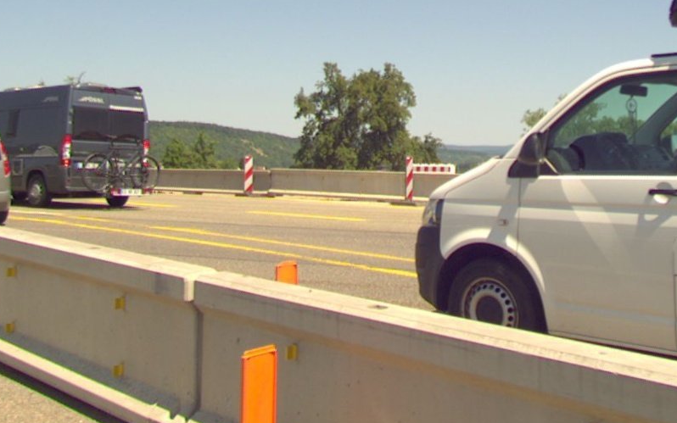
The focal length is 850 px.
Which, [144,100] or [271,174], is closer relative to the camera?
[144,100]

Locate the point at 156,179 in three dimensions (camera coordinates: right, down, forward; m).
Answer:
(-3.61, -0.66, 17.11)

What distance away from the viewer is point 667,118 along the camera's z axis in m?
5.31

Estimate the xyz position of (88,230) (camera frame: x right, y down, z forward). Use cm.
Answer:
(-379, 25, 1321)

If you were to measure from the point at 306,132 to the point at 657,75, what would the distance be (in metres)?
67.0

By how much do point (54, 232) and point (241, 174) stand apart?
1217cm

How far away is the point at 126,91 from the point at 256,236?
6.56 m

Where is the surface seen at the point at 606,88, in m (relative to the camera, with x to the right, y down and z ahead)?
(1.55, -0.69, 4.79)

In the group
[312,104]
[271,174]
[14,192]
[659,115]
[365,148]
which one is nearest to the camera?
[659,115]

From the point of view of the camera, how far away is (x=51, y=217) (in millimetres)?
15627

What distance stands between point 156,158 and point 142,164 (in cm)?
54

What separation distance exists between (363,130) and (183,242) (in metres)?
58.6

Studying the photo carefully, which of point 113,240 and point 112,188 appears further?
point 112,188

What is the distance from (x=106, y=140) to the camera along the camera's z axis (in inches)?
677

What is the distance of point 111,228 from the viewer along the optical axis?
13618 mm

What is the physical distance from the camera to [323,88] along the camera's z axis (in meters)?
72.2

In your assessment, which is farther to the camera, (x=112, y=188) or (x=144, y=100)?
(x=144, y=100)

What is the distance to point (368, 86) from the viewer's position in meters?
69.8

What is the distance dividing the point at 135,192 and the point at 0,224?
400cm

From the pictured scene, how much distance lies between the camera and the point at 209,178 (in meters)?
27.4

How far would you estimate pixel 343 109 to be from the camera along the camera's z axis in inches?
2793

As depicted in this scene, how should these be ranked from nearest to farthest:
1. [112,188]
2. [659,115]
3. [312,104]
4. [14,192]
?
[659,115] → [14,192] → [112,188] → [312,104]

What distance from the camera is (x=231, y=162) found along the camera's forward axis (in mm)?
25284
